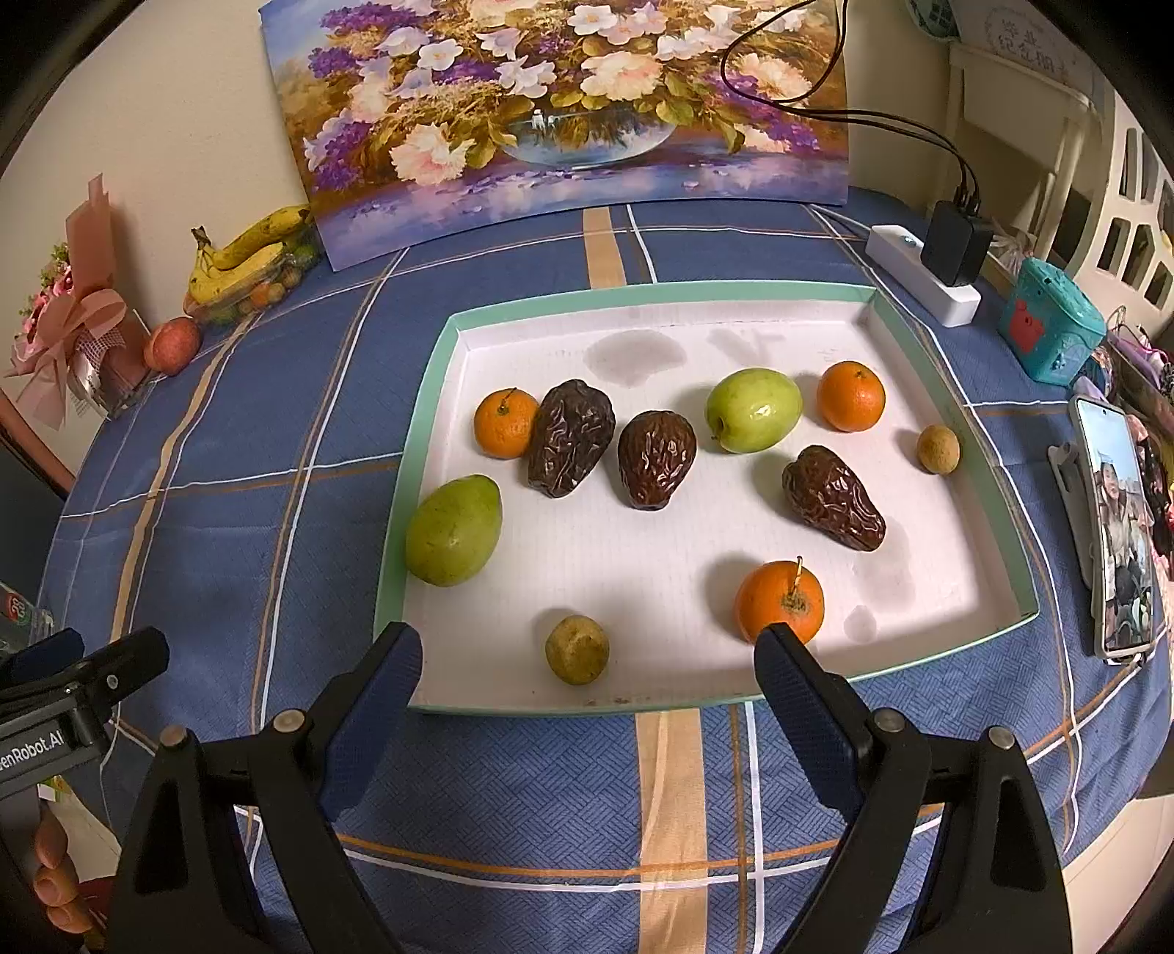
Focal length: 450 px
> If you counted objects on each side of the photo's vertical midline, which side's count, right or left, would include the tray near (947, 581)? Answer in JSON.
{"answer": "right"}
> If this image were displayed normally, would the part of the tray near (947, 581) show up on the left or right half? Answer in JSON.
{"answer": "right"}
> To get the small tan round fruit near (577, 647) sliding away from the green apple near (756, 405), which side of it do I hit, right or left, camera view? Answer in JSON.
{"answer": "right"}
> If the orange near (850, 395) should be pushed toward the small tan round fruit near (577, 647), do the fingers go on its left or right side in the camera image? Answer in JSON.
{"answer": "right"}
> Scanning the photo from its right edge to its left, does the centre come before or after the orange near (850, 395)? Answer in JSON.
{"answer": "after"}
